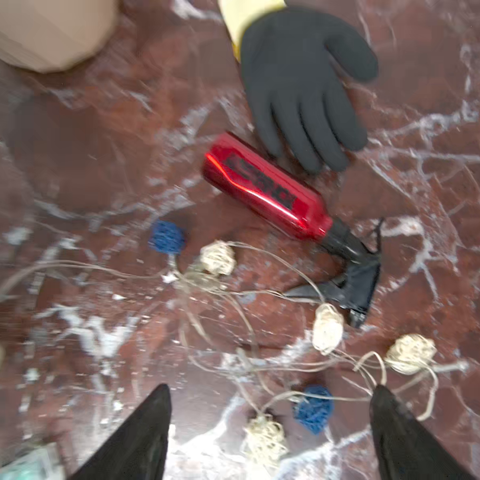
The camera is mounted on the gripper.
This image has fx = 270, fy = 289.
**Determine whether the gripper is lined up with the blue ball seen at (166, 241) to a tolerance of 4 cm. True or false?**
false

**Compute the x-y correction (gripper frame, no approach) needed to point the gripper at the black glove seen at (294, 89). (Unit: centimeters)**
right: 2.3, up: 9.5

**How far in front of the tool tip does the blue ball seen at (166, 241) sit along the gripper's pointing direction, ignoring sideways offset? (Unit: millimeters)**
151

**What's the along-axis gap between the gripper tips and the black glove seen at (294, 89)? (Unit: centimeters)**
23.2

